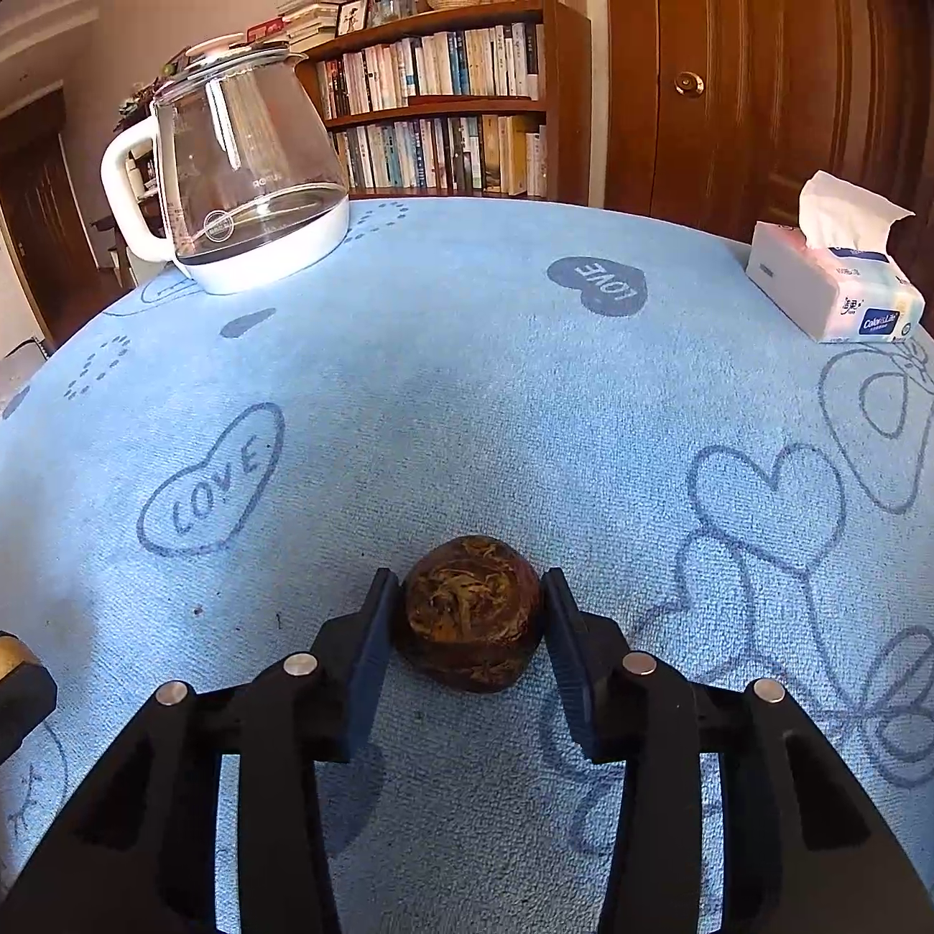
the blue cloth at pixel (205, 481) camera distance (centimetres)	16
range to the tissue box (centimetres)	20
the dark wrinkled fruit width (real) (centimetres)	4
